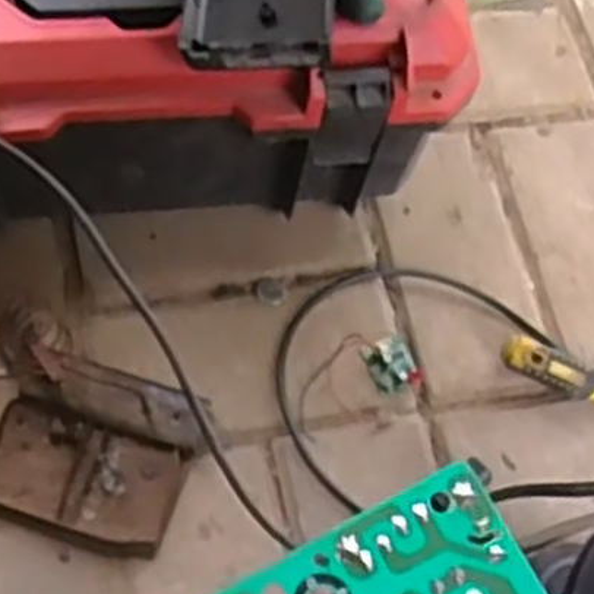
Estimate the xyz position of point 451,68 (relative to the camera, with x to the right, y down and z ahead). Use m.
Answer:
(0.083, -0.123, 0.602)

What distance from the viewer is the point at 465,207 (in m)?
0.752

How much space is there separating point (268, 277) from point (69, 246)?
12.8 cm

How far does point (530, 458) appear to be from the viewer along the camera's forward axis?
684mm

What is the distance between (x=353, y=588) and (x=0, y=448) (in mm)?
487

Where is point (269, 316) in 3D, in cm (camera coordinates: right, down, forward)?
(-1.7, 1.3, 69.3)

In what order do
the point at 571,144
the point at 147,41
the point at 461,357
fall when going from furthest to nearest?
the point at 571,144
the point at 461,357
the point at 147,41

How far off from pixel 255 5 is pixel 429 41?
94mm

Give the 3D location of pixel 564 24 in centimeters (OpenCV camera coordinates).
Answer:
(19.6, -20.1, 83.0)

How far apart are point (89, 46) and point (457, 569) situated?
17.03 inches

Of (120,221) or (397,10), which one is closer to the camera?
(397,10)

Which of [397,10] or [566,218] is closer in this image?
[397,10]

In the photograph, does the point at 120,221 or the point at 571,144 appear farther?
the point at 571,144

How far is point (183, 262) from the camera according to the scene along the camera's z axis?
2.297 feet

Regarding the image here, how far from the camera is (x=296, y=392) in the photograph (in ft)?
2.211

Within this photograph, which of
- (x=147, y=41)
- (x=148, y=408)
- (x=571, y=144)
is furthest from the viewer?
(x=571, y=144)

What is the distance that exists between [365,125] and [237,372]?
0.563 feet

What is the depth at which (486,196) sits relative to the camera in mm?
760

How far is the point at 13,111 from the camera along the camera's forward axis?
22.27 inches

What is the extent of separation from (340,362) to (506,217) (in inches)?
6.49

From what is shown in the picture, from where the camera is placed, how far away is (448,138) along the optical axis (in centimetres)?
77.4

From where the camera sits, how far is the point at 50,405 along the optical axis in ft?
2.101

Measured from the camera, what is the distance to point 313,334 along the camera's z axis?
2.272ft
